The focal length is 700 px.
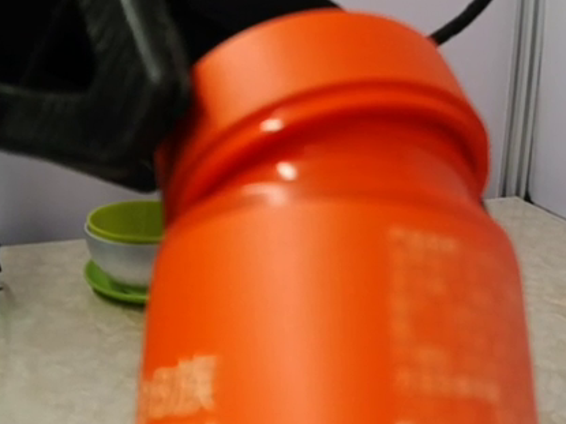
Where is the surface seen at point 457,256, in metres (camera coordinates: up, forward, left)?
(-0.005, 0.074, -0.019)

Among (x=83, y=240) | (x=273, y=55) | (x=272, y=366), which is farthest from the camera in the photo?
(x=83, y=240)

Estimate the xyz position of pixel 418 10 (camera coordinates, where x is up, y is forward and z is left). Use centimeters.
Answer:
(27.4, 91.1, -18.3)

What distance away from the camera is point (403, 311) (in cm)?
6.8

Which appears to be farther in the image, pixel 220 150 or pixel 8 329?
pixel 8 329

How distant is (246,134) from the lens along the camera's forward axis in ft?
0.269

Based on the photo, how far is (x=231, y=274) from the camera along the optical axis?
0.239ft

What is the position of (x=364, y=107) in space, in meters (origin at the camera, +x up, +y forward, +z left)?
(0.012, 0.081, -0.010)

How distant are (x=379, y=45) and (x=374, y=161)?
1.8 cm

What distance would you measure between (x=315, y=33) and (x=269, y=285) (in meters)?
0.036

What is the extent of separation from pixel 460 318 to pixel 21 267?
705 mm

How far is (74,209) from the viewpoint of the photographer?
0.836 metres

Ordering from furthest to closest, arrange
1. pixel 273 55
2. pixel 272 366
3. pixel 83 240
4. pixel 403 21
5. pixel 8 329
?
pixel 403 21, pixel 83 240, pixel 8 329, pixel 273 55, pixel 272 366

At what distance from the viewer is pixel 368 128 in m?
0.082

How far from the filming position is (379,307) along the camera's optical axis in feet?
0.222

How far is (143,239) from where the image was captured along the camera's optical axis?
617 mm

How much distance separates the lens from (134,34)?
0.305 feet

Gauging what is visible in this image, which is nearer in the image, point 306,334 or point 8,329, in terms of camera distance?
point 306,334

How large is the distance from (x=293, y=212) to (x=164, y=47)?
0.034 metres

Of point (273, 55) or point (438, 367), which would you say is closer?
point (438, 367)

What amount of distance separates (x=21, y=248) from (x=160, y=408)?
2.449 ft

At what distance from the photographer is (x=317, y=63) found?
0.084 metres
